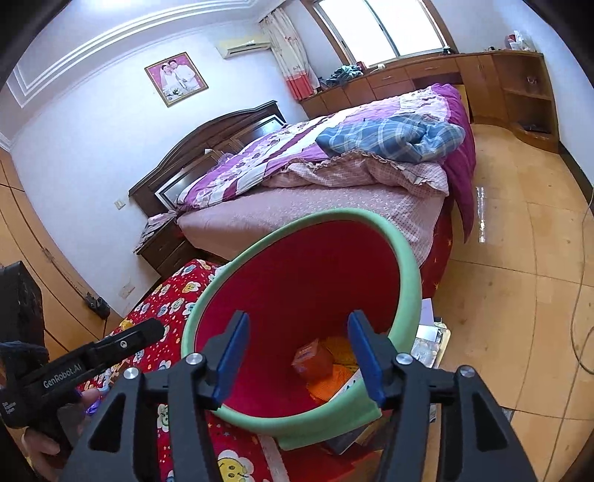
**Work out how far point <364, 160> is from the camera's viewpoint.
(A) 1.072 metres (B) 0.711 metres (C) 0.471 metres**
C

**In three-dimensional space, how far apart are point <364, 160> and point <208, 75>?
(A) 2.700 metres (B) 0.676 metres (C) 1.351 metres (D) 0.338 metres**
A

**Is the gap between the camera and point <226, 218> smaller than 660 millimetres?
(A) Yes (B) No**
B

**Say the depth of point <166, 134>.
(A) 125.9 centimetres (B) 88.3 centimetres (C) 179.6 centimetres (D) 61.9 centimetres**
C

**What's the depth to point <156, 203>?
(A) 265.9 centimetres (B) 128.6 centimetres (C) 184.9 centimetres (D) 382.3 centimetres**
C

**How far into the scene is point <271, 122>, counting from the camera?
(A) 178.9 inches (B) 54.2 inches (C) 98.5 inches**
C

